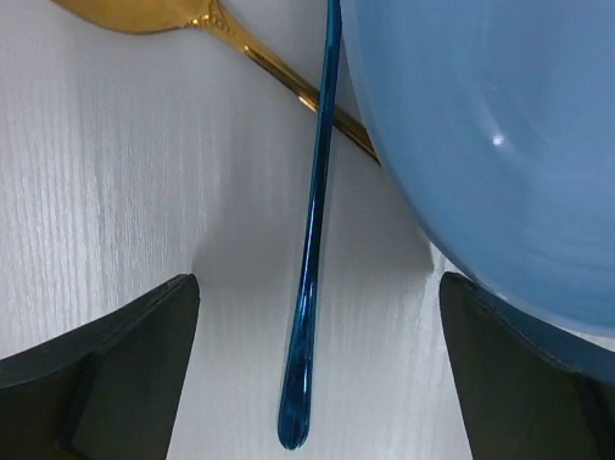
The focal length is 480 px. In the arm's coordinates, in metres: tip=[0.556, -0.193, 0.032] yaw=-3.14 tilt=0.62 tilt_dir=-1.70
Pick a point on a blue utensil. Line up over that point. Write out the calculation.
Blue utensil: pixel (311, 298)
Spot straight below the gripper: (315, 280)
Offset right in the picture ~ -0.002 m
Offset up in the picture ~ -0.007 m
Picture right, in the arm's axes = (cos(yaw), sin(yaw)) = (cos(-3.14), sin(-3.14)) = (-1.000, -0.002)
Picture up, in the arm's axes = (-sin(yaw), cos(yaw)) = (0.002, -1.000)
Move = offset right * picture right + offset up * picture up = -0.002 * (-1.000, -0.002) + (-0.007) * (0.002, -1.000) = (0.002, 0.007) m
New position = tip + move = (0.556, -0.193) + (0.002, 0.007) = (0.558, -0.186) m
Distance to move = sqrt(0.002**2 + 0.007**2) = 0.007 m
Lined up to begin with (within 0.02 m)? 0.007 < 0.02, so yes
